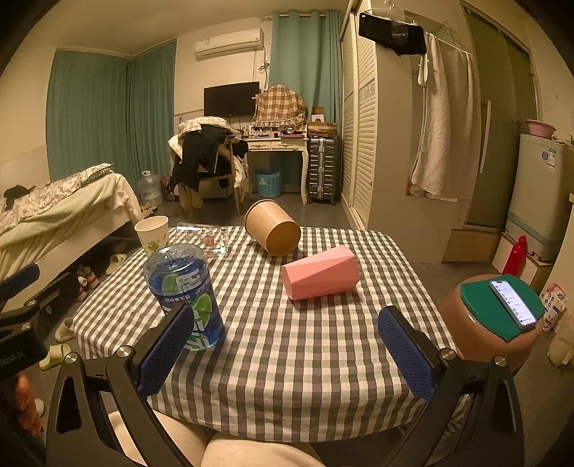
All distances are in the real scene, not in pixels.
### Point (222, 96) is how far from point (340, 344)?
roughly 2.90 m

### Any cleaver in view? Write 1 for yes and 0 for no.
0

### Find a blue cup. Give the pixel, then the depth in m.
(187, 295), 0.19 m

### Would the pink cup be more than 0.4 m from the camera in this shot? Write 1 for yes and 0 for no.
0

